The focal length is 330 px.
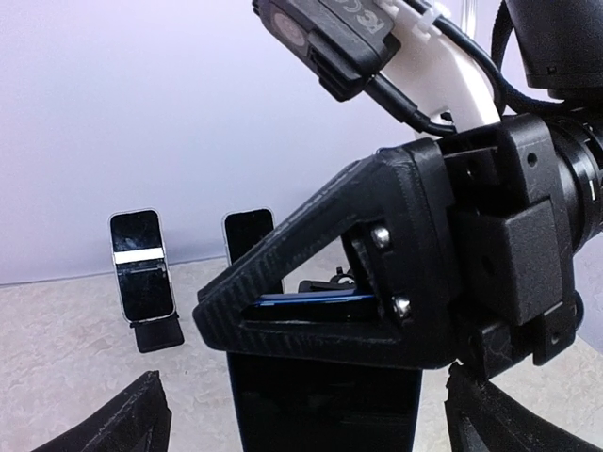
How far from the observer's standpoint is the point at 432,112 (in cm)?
10.6

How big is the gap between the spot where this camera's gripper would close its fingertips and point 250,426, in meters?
0.037

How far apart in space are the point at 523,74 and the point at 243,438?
0.817 meters

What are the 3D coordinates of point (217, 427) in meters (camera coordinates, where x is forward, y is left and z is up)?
(0.325, 0.098, -0.229)

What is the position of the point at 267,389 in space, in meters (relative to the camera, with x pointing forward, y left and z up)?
(0.109, 0.013, -0.058)

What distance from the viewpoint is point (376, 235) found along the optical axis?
0.086m

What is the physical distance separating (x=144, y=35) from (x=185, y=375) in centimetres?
52.8

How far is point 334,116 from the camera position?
0.654 meters

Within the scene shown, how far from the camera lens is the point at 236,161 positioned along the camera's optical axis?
2.016ft

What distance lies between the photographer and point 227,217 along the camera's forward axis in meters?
0.436

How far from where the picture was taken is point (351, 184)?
0.280ft

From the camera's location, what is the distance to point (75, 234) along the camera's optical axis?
538 millimetres

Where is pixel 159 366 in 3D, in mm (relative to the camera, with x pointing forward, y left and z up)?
(393, 192, -189)

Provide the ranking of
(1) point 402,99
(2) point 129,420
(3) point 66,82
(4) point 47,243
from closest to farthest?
(2) point 129,420 < (1) point 402,99 < (3) point 66,82 < (4) point 47,243

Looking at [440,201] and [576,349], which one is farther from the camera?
[576,349]

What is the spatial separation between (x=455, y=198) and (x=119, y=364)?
0.461m

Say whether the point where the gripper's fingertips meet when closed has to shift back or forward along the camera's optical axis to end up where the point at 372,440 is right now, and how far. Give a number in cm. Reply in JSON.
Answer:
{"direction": "forward", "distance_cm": 1.9}

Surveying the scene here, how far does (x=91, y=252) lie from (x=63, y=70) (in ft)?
1.146

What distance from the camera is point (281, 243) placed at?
93mm

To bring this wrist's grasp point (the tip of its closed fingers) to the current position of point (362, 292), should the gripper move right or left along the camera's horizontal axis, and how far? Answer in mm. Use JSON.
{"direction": "right", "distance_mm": 18}

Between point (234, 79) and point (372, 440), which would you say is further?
point (234, 79)

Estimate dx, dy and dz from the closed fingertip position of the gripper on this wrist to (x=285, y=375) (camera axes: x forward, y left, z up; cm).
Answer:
(1.5, 0.7, -0.1)

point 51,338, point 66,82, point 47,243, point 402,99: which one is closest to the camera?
point 402,99

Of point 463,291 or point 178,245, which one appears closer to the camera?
point 463,291

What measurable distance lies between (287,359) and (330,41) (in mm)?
103

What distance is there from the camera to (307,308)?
0.342 feet
